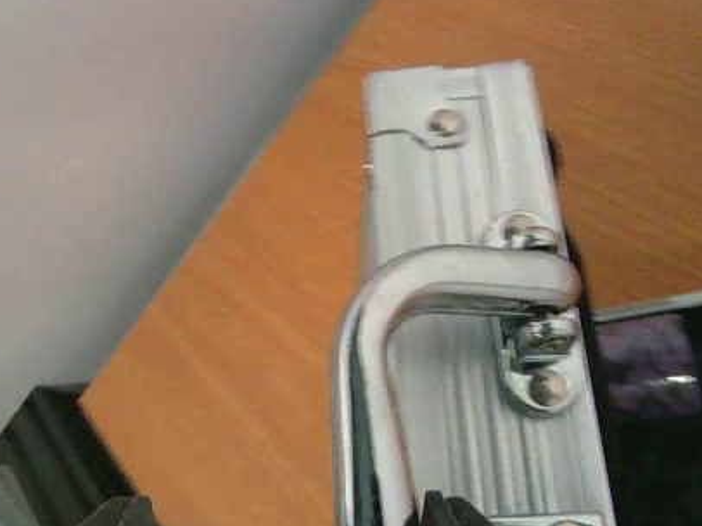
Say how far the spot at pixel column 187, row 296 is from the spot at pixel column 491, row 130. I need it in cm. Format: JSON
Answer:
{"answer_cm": 34.9}
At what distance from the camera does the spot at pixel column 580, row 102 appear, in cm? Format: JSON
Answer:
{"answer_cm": 36.9}
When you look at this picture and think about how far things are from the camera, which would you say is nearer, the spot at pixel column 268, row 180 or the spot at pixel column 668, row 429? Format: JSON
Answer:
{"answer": "spot at pixel column 668, row 429"}
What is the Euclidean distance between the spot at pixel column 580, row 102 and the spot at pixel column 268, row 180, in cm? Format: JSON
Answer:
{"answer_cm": 19.5}
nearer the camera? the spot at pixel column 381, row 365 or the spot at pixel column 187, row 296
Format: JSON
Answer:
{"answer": "spot at pixel column 381, row 365"}
